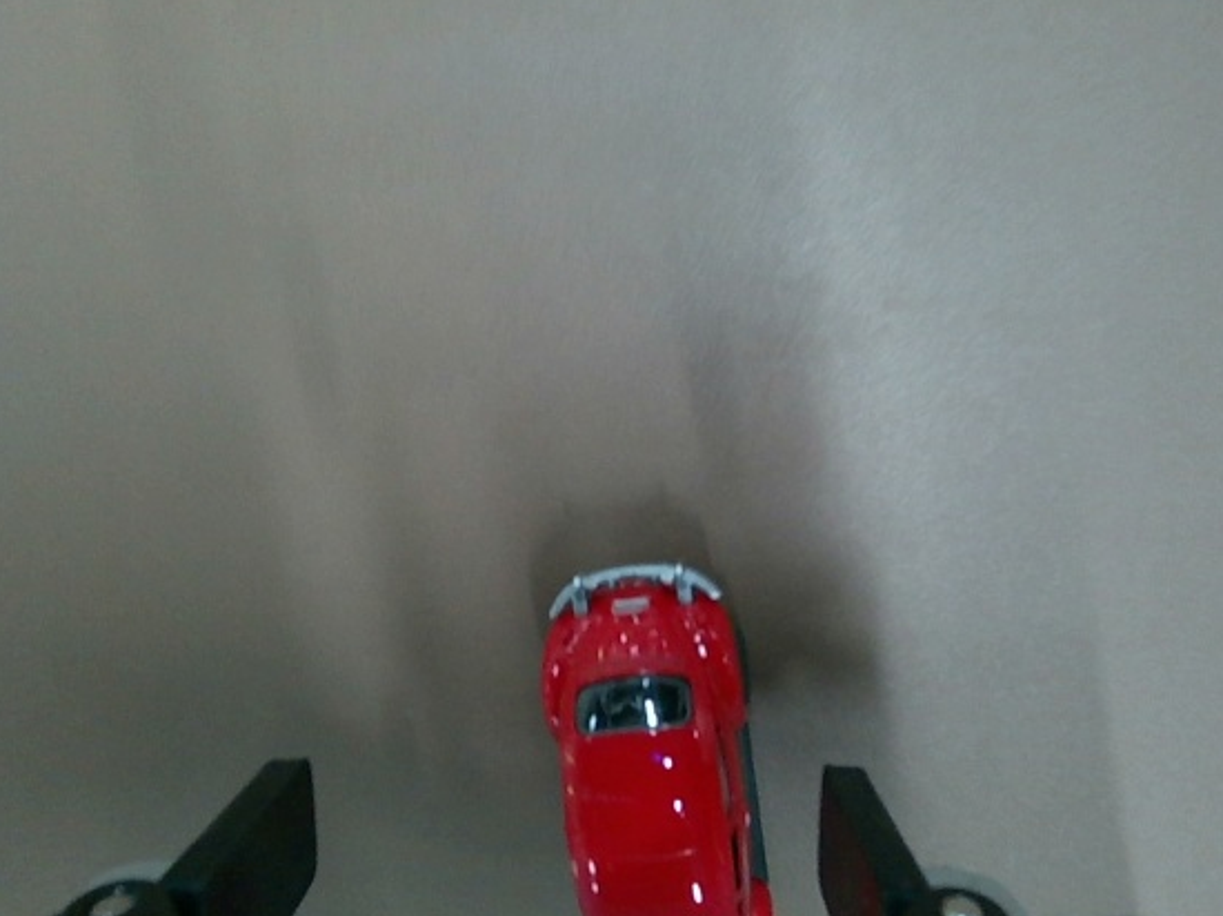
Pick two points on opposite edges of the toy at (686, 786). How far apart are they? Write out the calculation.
Physical span: about 3.6 cm
Endpoints: (566, 801), (752, 779)
Span in pixels = sqrt((752 - 566)^2 + (801 - 779)^2) = 187 px
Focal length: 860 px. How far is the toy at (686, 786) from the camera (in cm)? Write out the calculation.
Distance from the camera = focal length * physical span / span in pixels = 860 * 3.6 / 187 = 16.6 cm
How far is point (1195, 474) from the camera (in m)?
0.189
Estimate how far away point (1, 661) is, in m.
0.221
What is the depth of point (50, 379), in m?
0.212
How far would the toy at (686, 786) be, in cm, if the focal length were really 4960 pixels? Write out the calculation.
Distance from the camera = focal length * physical span / span in pixels = 4960 * 3.6 / 187 = 95.5 cm
